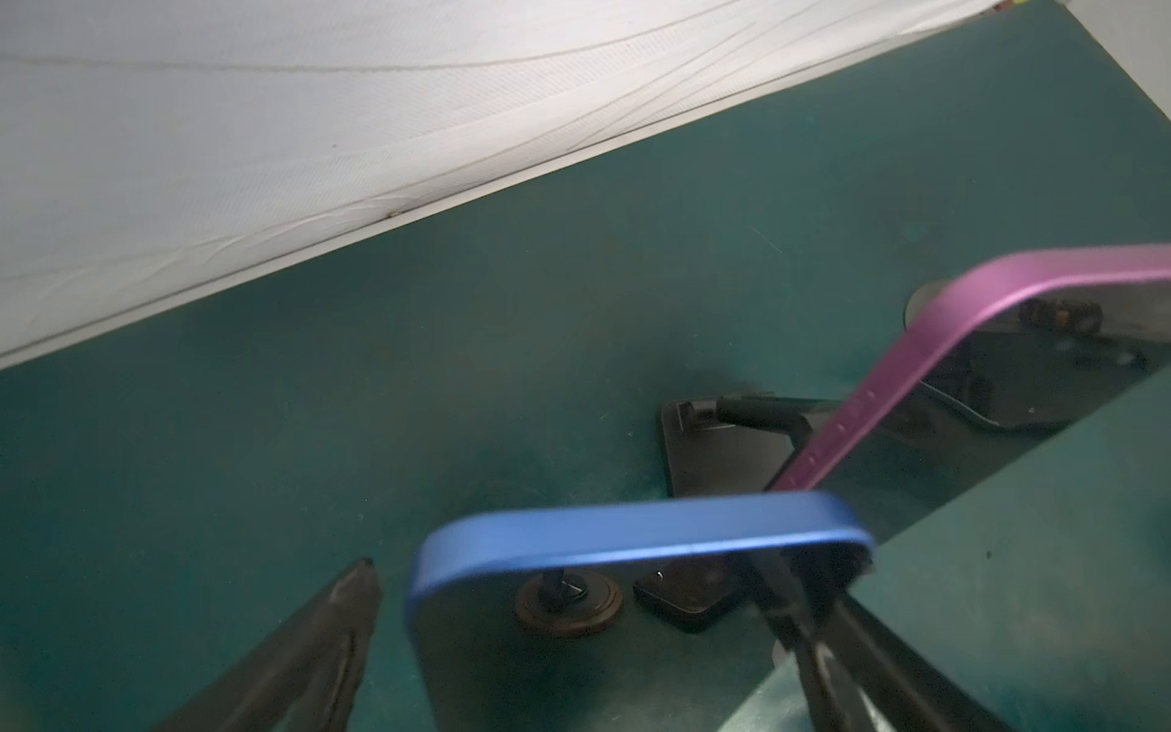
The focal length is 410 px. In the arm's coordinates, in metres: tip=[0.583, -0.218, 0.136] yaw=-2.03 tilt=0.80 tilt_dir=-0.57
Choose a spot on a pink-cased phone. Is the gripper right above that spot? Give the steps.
Pink-cased phone: at (1014, 278)
Where the gripper would land: (549, 543)
Gap right in the image ≈ 0.065 m
Gap up in the image ≈ 0.049 m
Image right, in the arm's axes = (cos(yaw), sin(yaw)) = (cos(-2.03), sin(-2.03)) = (-0.443, -0.896)
Image up, in the arm's axes = (-sin(yaw), cos(yaw)) = (0.896, -0.443)
Move = gap right × image right + gap up × image up = 0.065 × (-0.443, -0.896) + 0.049 × (0.896, -0.443) = (0.015, -0.080) m
New position = tip + move = (0.583, -0.218) + (0.015, -0.080) = (0.598, -0.298) m
Distance to move = √(0.015² + (-0.080)²) = 0.081 m
Lined up (within 0.02 m)? 0.081 ≥ 0.02, so no
